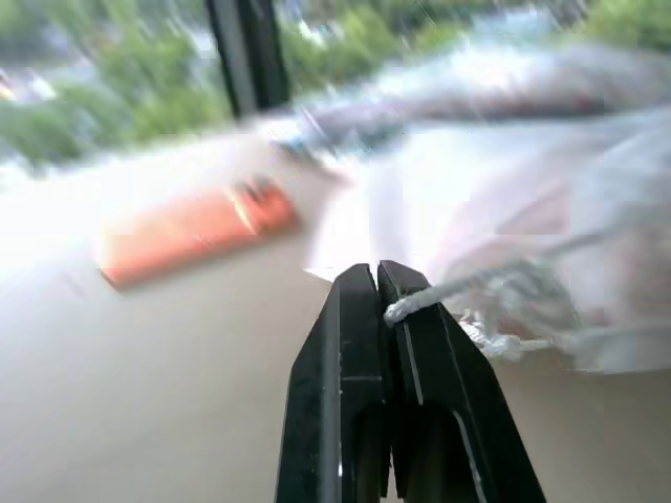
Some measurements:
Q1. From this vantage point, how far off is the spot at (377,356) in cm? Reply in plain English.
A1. Estimated at 6.2cm.

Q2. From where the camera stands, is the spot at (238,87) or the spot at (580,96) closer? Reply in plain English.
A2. The spot at (580,96), I think.

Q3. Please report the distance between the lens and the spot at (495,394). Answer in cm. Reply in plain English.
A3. The camera is 6.0cm from the spot at (495,394).

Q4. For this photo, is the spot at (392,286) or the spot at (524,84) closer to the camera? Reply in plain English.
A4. The spot at (392,286), I think.

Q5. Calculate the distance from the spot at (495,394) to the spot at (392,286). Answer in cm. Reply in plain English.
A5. That's roughly 2.5cm.

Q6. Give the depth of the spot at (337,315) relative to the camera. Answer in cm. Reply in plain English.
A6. Approximately 7.1cm.

